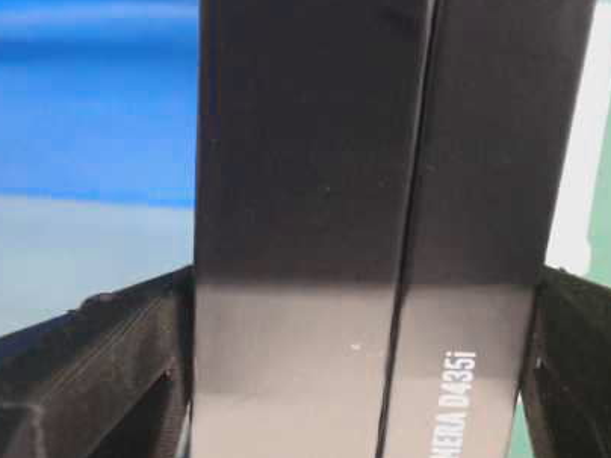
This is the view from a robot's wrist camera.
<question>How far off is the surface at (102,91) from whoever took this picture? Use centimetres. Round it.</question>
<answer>41 centimetres.</answer>
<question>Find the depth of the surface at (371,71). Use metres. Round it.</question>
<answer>0.12 metres.</answer>
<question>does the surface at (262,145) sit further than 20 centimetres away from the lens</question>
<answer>No.</answer>
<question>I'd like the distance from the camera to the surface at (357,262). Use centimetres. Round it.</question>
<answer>13 centimetres.</answer>
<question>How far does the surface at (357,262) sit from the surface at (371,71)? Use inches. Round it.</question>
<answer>1 inch.</answer>
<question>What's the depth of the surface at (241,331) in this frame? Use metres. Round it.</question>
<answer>0.14 metres.</answer>
